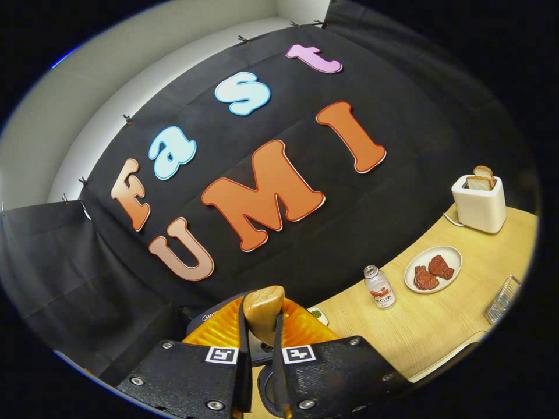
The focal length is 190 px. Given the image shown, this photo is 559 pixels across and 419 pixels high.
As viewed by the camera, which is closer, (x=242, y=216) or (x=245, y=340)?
(x=245, y=340)

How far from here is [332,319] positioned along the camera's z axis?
1.808ft

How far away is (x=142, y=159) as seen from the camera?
0.631 m

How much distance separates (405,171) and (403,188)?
0.079 metres

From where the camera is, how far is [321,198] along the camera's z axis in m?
0.640

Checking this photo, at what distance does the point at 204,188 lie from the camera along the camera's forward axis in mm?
645

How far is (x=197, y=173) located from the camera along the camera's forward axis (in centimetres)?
63.9

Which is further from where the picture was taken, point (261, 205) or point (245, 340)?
point (261, 205)

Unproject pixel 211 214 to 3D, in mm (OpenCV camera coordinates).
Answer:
(-255, 21, 657)

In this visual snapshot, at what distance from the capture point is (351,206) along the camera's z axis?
2.105 ft

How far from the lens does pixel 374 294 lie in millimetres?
423

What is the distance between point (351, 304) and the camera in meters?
0.576

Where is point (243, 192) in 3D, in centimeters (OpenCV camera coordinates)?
(-12.6, -6.7, 64.2)

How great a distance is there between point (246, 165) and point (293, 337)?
2.049 feet

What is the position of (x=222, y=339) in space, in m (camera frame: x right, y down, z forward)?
(-0.026, 0.074, 0.067)

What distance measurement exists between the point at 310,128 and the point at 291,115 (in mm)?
90

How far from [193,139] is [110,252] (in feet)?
2.711

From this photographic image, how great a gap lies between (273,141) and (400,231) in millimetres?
643

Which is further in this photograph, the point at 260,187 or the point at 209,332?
the point at 260,187

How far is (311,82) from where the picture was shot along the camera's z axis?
0.574 metres

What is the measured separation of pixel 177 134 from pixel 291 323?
80.7 cm
